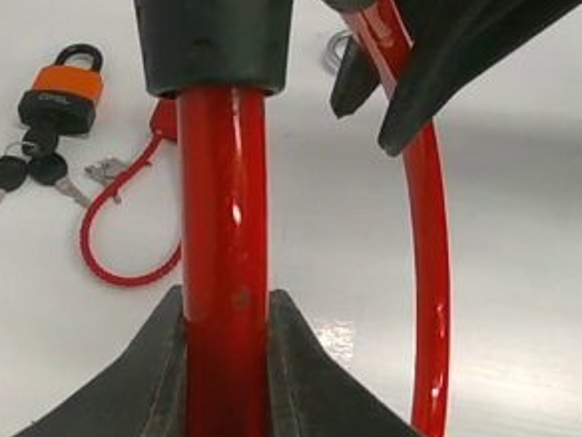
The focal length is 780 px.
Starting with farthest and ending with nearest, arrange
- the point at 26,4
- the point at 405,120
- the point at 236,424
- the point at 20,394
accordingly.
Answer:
the point at 26,4, the point at 20,394, the point at 405,120, the point at 236,424

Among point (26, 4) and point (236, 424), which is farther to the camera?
point (26, 4)

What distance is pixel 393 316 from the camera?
1.428 feet

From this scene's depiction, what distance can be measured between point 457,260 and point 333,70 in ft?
0.527

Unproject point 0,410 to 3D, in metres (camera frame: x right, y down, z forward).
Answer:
(-0.150, 0.099, 0.392)

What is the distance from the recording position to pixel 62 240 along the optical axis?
0.448 metres

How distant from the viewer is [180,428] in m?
0.094

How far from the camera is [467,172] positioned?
0.493 metres

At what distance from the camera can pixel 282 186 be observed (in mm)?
479

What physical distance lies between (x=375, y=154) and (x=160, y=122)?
0.137 m

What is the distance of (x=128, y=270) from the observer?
0.441 metres

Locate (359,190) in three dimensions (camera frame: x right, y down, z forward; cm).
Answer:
(4.2, -1.7, 48.0)

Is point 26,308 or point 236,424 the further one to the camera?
point 26,308

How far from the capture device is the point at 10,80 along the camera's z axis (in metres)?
0.513

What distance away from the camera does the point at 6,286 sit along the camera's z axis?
16.95 inches

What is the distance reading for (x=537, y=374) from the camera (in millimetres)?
422

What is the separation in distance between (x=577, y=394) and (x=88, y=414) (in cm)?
38.1

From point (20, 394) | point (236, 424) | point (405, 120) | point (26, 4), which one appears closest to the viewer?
point (236, 424)

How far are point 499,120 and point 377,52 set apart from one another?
330 millimetres

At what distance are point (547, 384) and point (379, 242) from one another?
4.69 inches

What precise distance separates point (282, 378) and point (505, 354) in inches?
13.89

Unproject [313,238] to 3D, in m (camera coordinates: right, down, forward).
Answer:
(0.013, 0.012, 0.459)

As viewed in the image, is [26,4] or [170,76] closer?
[170,76]
